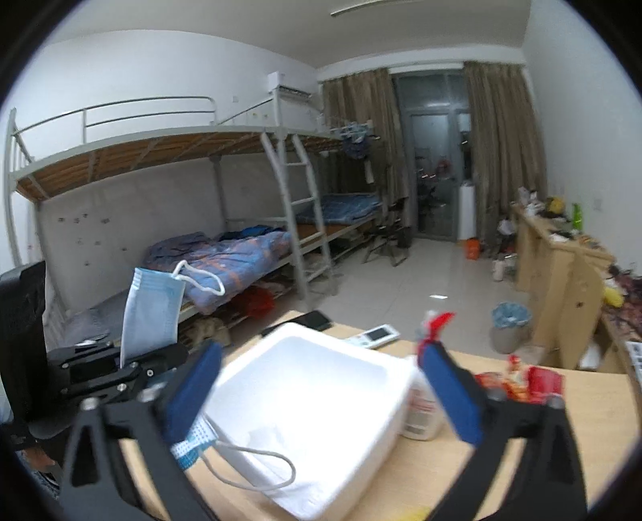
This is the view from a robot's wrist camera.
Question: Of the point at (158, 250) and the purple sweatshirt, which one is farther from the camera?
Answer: not in the image

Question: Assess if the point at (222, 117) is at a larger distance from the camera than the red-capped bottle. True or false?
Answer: true

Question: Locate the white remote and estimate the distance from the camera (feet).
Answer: (373, 335), 1.6 feet

